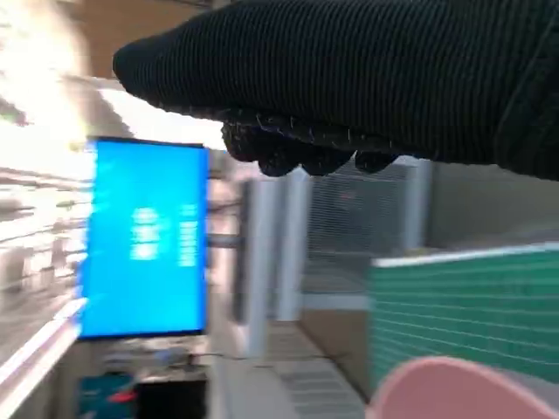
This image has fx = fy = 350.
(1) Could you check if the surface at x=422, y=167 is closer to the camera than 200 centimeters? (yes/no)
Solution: Yes
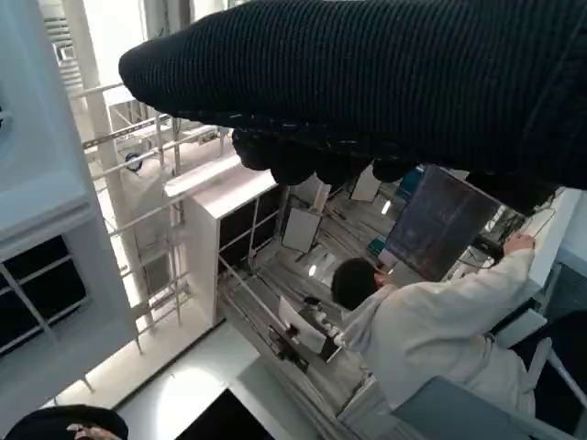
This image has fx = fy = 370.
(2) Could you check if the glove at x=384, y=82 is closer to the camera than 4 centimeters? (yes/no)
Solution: No
